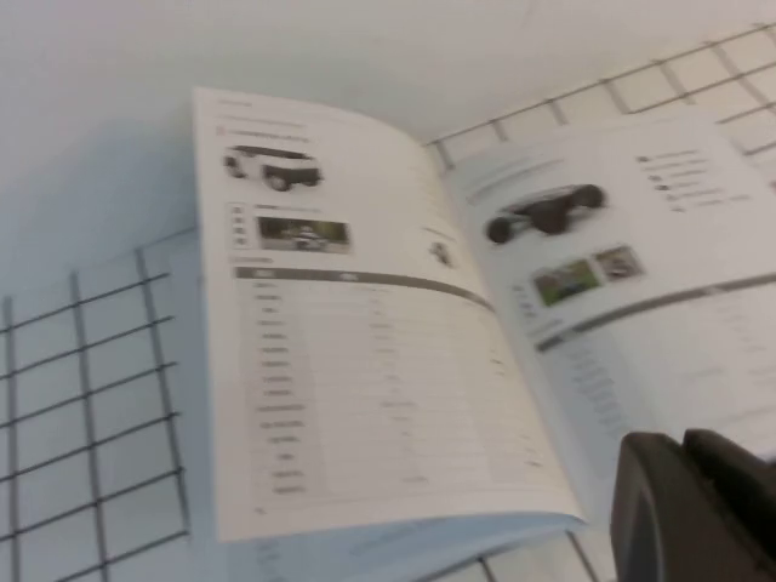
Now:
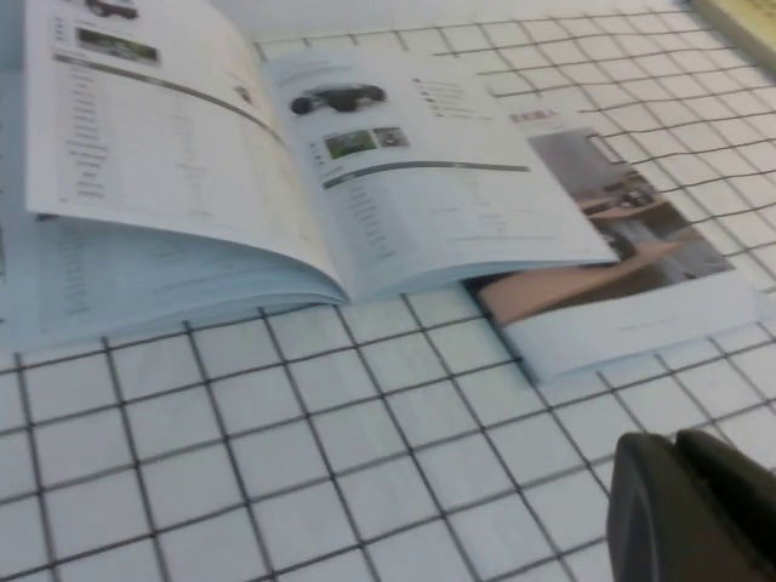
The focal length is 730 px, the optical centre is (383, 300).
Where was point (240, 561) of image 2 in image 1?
out of view
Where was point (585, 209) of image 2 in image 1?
out of view
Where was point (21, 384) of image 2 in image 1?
out of view
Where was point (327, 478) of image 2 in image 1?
out of view
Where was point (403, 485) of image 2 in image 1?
out of view
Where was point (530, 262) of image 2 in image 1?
out of view
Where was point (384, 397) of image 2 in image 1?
out of view
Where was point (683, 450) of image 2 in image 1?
on the gripper
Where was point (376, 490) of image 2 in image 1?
out of view
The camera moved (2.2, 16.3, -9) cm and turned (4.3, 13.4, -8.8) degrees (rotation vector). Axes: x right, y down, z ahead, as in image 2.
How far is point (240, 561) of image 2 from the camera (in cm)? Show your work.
Same point in image 1: out of view, so can't triangulate
Estimated depth ≈ 36.8 cm
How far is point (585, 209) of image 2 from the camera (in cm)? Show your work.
Same point in image 1: out of view, so can't triangulate
Estimated depth ≈ 61.0 cm
